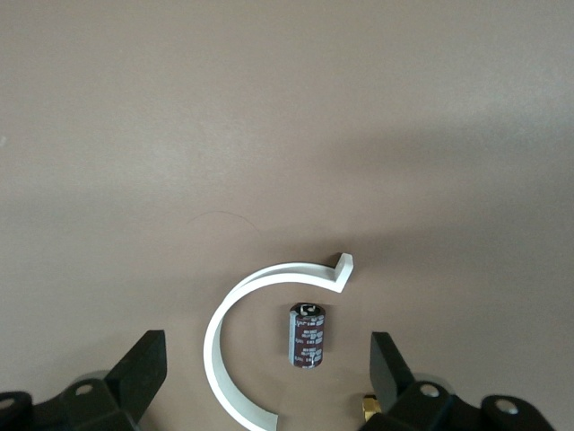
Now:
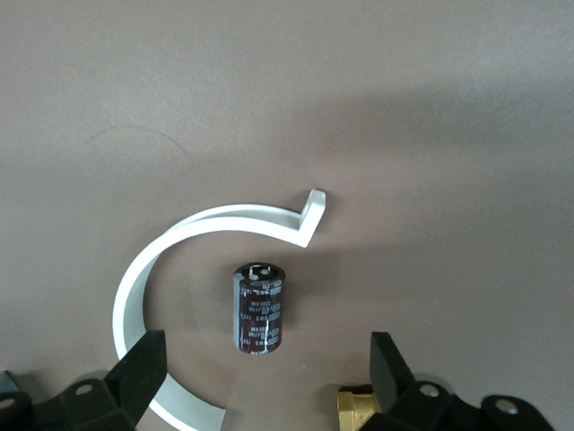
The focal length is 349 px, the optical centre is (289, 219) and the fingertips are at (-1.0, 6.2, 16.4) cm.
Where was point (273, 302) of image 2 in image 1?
[318, 331]
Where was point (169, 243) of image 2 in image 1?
[244, 293]
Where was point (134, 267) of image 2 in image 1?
[219, 311]
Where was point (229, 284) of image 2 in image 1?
[284, 318]
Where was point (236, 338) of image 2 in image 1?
[291, 356]
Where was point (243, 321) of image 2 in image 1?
[297, 344]
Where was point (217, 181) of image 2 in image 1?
[277, 247]
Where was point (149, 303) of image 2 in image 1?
[227, 336]
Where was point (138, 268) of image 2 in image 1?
[222, 311]
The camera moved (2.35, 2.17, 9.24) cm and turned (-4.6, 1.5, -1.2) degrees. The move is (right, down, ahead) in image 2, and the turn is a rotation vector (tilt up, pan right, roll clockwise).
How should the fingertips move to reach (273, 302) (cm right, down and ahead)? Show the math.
Match in image 1: (318, 331)
Lens distortion: small
Without the rotation = (318, 331) rotated by (4.6, -1.5, 1.2) degrees = (306, 301)
Shift in x = 306 - 273 = 33 px
Pixels from centre = 306 - 289 = 17 px
Depth = (focal length * move right - pixels from centre * move ahead) / shift = (349 * 2.35 - 17 * 9.24) / 33 = (820.15 - 157.08) / 33 = 663.07 / 33 = 20.1 cm
Right of the camera = (x - centre x) * depth / focal length = (273 - 289) * 20.1 / 349 = -0.9 cm
Down from the camera = (y - centre y) * depth / focal length = (302 - 219) * 20.1 / 349 = 4.8 cm
Offset = (right, down, depth) - fingertips = (-0.9, 4.8, 20.1) - (-1.0, 6.2, 16.4) = (0.1, -1.4, 3.7) cm
Would the fingertips close on that exact spot? no
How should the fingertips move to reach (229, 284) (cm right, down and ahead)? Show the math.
Match in image 1: (284, 318)
Lens distortion: small
Without the rotation = (284, 318) rotated by (4.6, -1.5, 1.2) degrees = (273, 288)
Shift in x = 273 - 229 = 44 px
Pixels from centre = 273 - 289 = -16 px
Depth = (focal length * move right - pixels from centre * move ahead) / shift = (349 * 2.35 - (-16) * 9.24) / 44 = (820.15 - (-147.84)) / 44 = 967.99 / 44 = 22.0 cm
Right of the camera = (x - centre x) * depth / focal length = (229 - 289) * 22.0 / 349 = -3.8 cm
Down from the camera = (y - centre y) * depth / focal length = (284 - 219) * 22.0 / 349 = 4.1 cm
Offset = (right, down, depth) - fingertips = (-3.8, 4.1, 22.0) - (-1.0, 6.2, 16.4) = (-2.8, -2.1, 5.6) cm
Would the fingertips close on that exact spot? no
